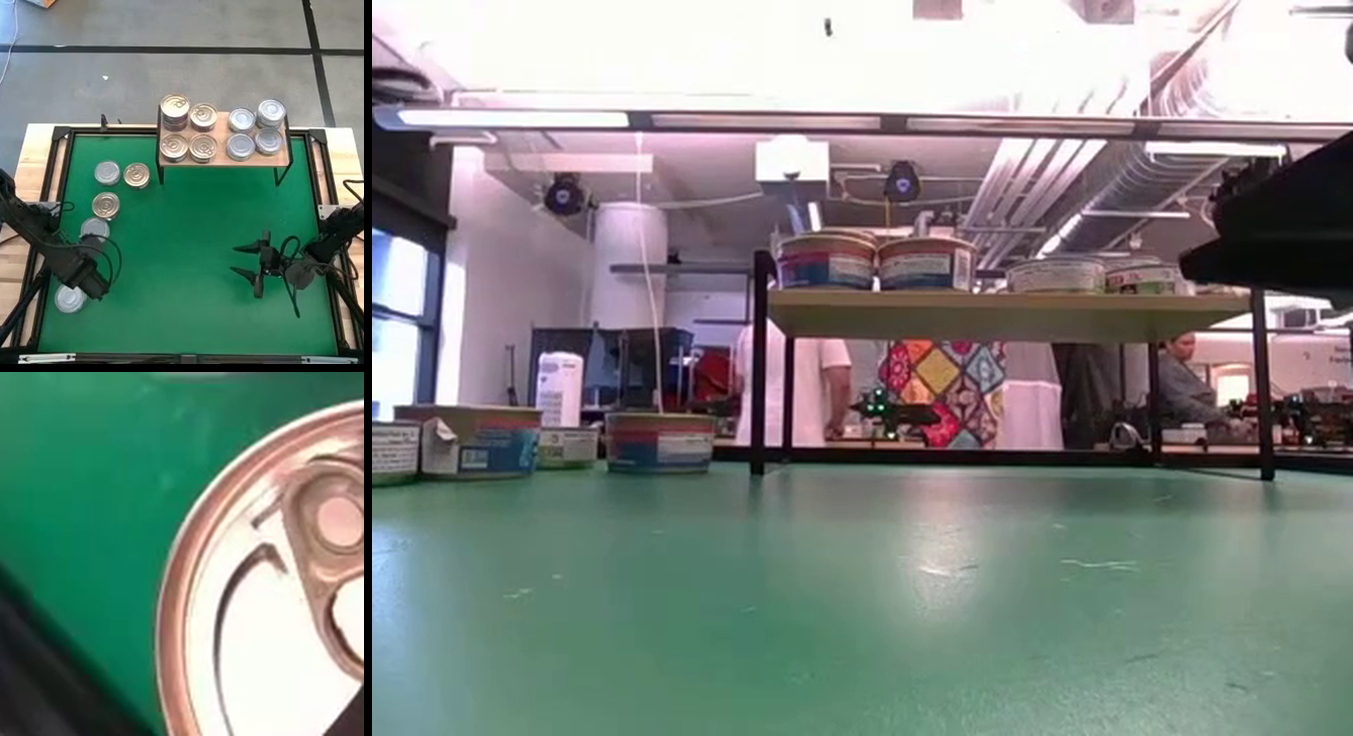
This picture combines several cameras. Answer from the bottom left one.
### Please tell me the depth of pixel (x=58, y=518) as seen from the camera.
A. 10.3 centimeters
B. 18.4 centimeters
B

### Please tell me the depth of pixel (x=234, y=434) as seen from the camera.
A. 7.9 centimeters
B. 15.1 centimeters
B

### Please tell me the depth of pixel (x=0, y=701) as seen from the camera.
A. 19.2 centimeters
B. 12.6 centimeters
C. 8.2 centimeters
A

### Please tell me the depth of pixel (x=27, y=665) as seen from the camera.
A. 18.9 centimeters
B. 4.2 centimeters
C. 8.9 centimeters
A

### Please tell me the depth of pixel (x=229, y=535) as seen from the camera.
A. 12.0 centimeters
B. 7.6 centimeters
A

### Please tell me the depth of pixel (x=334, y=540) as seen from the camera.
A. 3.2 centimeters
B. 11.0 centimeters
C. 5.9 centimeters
B

